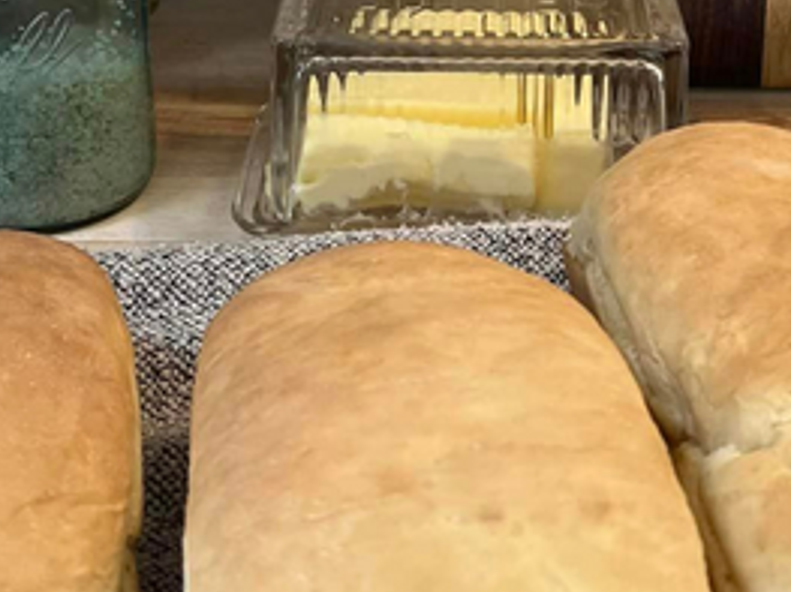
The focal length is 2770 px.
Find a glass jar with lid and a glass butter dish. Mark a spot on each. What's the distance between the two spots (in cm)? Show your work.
Glass jar with lid: at (28, 16), depth ~ 100.6 cm
Glass butter dish: at (458, 91), depth ~ 101.2 cm
Offset across the image ~ 15.9 cm
Depth offset = 101.2 - 100.6 = 0.6 cm
Straight-line distance = sqrt(offset across the image**2 + depth offset**2) = sqrt(15.9**2 + 0.6**2) = 15.9 cm
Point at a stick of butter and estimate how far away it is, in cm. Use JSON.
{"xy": [449, 145], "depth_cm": 101.3}
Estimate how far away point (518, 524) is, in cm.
72.3
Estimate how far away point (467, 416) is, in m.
0.75
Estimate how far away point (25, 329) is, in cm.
81.5
